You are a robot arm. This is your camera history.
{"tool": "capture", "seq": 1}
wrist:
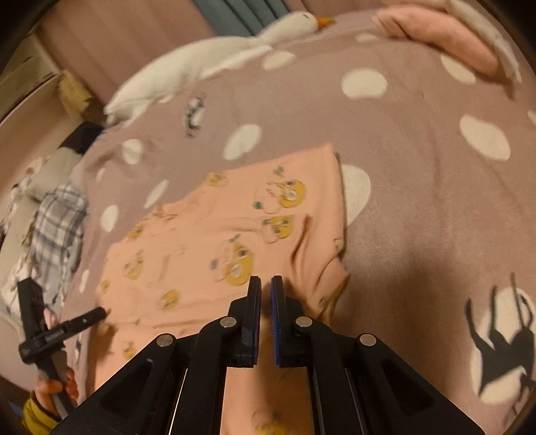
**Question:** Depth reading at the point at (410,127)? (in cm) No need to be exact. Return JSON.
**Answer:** {"estimate_cm": 15}

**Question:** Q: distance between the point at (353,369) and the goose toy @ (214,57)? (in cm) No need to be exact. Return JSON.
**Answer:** {"estimate_cm": 68}

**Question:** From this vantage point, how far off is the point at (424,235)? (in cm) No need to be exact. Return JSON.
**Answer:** {"estimate_cm": 10}

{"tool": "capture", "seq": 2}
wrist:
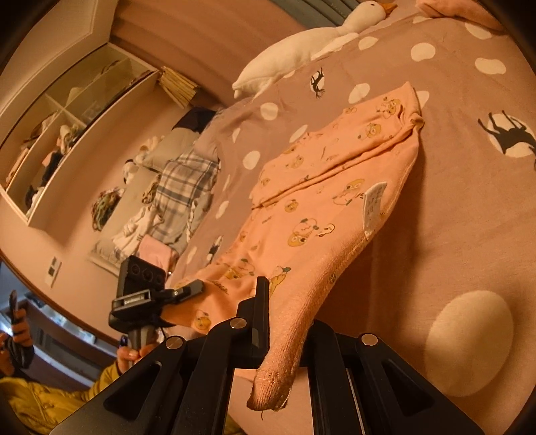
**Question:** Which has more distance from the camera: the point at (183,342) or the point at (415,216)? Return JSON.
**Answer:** {"estimate": "point at (415,216)"}

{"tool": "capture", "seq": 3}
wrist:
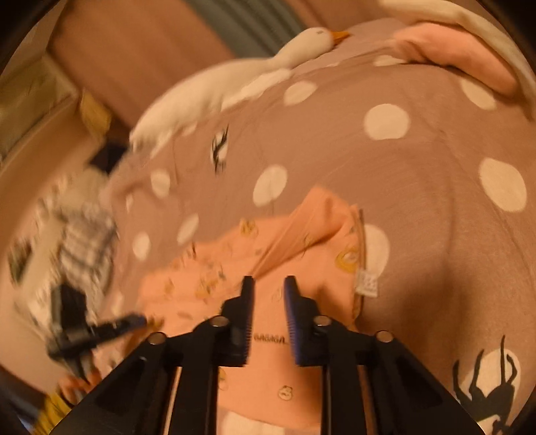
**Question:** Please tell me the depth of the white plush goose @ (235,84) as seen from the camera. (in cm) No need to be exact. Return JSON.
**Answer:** {"estimate_cm": 48}

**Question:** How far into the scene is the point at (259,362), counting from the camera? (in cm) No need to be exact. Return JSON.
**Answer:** {"estimate_cm": 15}

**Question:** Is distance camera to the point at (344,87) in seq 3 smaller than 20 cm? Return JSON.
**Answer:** {"estimate": false}

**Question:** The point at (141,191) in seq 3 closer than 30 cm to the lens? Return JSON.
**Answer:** {"estimate": false}

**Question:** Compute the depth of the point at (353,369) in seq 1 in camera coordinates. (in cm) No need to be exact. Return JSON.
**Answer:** {"estimate_cm": 6}

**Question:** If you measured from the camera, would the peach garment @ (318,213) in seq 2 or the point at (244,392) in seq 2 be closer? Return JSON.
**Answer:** {"estimate": "point at (244,392) in seq 2"}

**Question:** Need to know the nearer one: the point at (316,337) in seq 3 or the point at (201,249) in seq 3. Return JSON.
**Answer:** {"estimate": "point at (316,337) in seq 3"}

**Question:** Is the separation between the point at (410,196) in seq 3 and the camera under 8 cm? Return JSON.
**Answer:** {"estimate": false}

